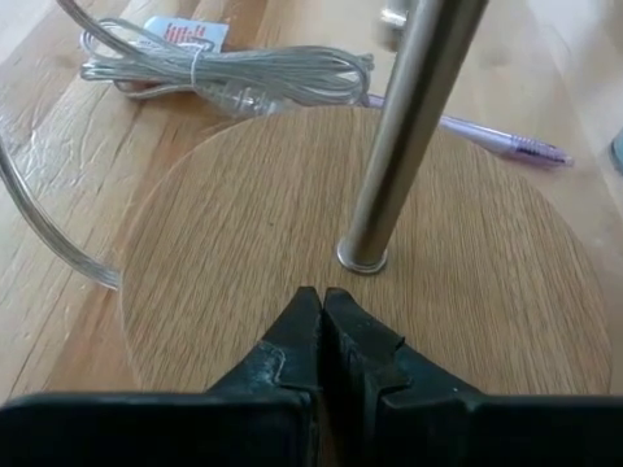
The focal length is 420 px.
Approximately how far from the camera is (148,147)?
0.181 m

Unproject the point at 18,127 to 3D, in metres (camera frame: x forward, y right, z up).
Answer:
(0.179, -0.132, 0.048)

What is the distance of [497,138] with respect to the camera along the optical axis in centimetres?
19.5

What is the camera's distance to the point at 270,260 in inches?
4.74

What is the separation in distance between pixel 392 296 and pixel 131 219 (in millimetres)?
102

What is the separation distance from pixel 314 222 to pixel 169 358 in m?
0.057

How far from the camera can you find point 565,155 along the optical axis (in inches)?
7.90

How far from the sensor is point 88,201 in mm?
161

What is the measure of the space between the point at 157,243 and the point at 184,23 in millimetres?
161

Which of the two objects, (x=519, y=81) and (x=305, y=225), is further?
(x=519, y=81)

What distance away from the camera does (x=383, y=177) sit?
0.096 metres

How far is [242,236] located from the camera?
12.4cm

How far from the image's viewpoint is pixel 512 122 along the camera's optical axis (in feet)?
0.701

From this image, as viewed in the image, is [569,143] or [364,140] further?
[569,143]

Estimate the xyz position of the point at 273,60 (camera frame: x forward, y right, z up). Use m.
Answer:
(0.184, -0.017, 0.076)

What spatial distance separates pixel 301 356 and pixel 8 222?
5.55 inches

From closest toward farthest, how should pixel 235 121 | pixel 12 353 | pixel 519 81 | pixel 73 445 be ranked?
pixel 73 445, pixel 12 353, pixel 235 121, pixel 519 81

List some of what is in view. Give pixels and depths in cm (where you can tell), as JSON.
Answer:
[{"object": "purple pen", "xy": [504, 140], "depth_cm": 19.5}, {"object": "round wooden disc", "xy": [255, 222], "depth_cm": 12.7}, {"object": "clear coiled cord", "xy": [217, 71]}]
